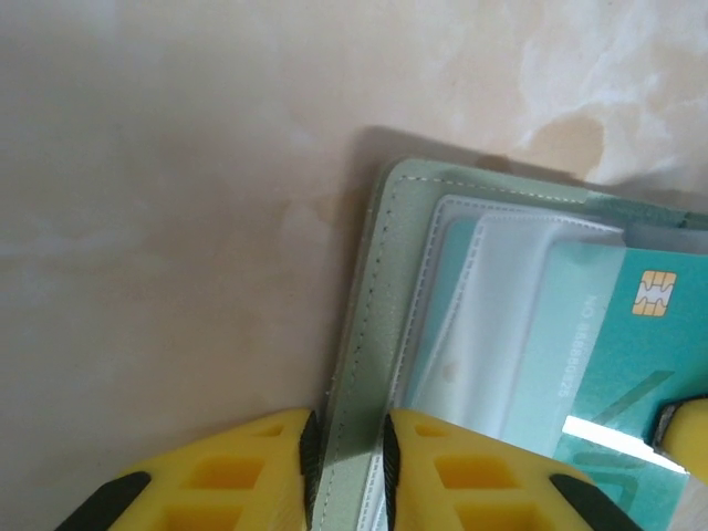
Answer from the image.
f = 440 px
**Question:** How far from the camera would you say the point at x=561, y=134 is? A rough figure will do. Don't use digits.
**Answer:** four inches

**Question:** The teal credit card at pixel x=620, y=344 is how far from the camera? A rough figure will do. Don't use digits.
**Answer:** four inches

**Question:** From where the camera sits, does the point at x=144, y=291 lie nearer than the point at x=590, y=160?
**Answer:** yes

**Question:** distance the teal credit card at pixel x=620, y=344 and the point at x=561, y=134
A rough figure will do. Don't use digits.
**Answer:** two inches

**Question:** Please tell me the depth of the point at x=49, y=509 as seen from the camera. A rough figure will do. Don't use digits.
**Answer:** three inches

